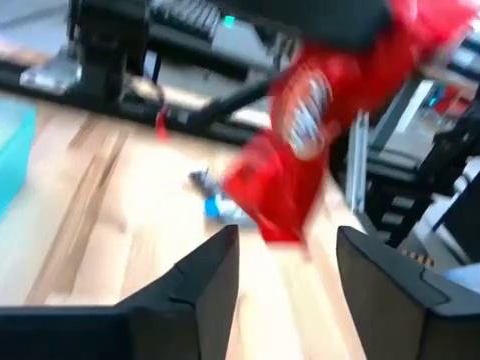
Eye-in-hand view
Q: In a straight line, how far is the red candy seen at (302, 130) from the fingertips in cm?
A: I estimate 3.6 cm.
